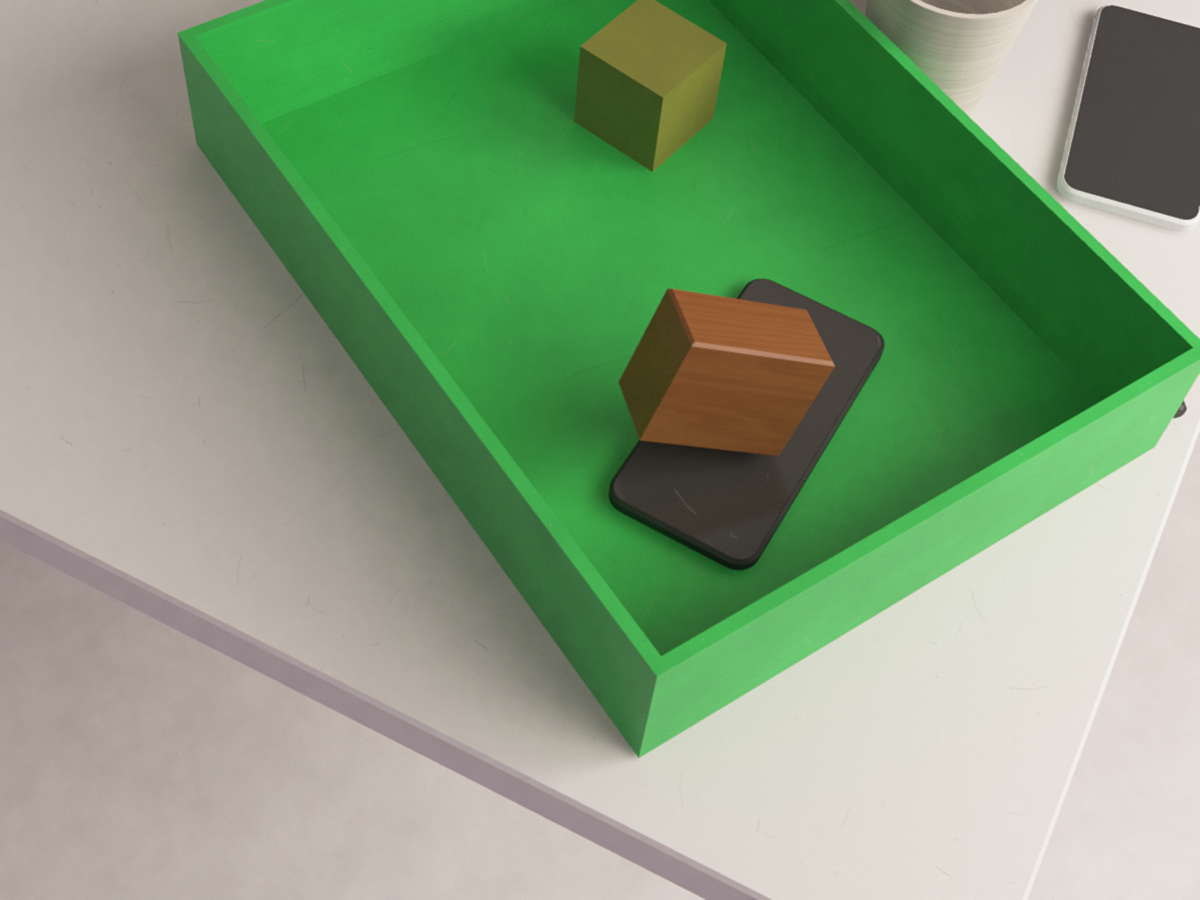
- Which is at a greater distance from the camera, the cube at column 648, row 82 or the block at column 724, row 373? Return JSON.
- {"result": "cube"}
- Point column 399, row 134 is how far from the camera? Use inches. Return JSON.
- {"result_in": 35.0}
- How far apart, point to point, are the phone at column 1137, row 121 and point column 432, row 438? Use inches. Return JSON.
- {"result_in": 17.3}
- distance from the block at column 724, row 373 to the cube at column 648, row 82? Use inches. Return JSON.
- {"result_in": 7.7}
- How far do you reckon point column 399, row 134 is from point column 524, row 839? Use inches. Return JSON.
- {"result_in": 27.5}
